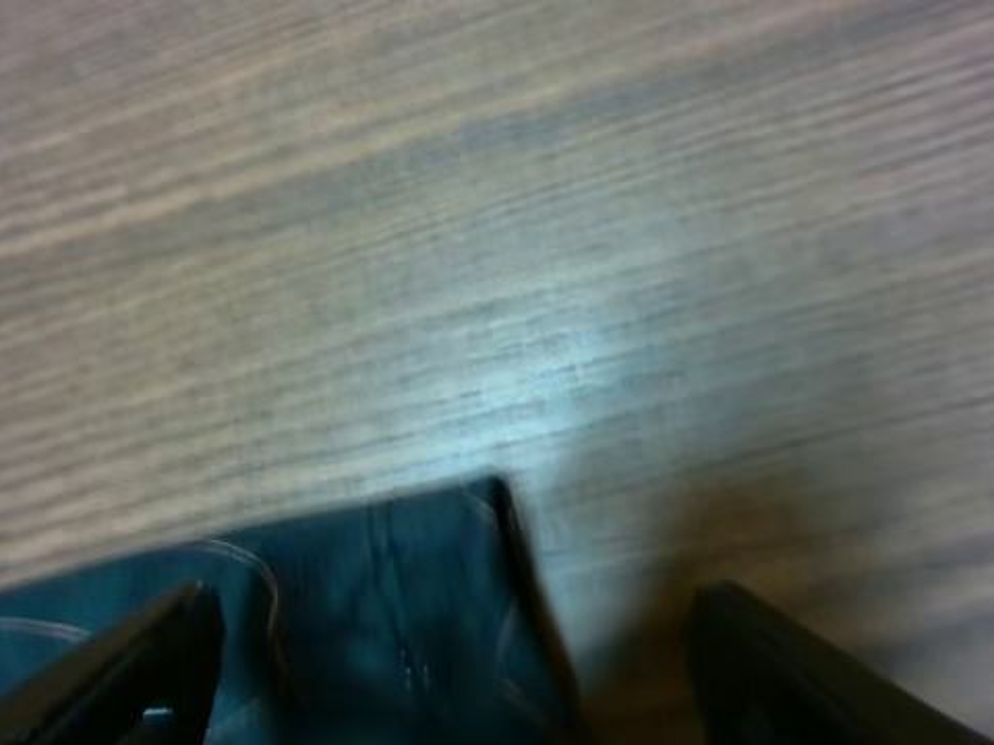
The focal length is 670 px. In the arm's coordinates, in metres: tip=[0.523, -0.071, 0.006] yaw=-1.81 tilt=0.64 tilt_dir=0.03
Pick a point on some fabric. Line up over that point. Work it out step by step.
Fabric: pixel (388, 648)
Spot straight below the gripper: (467, 604)
Error right in the picture ≈ -0.013 m
Error up in the picture ≈ -0.007 m
Picture right, in the arm's axes = (cos(yaw), sin(yaw)) = (cos(-1.81), sin(-1.81)) = (-0.237, -0.972)
Picture up, in the arm's axes = (-sin(yaw), cos(yaw)) = (0.972, -0.237)
Move = error right · picture right + error up · picture up = -0.013 · (-0.237, -0.972) + (-0.007) · (0.972, -0.237) = (-0.004, 0.014) m
Goal = tip + move = (0.523, -0.071) + (-0.004, 0.014) = (0.519, -0.057) m
Distance to move = √((-0.004)² + 0.014²) = 0.015 m
Lined up to begin with (within 0.02 m)? 0.015 < 0.02, so yes
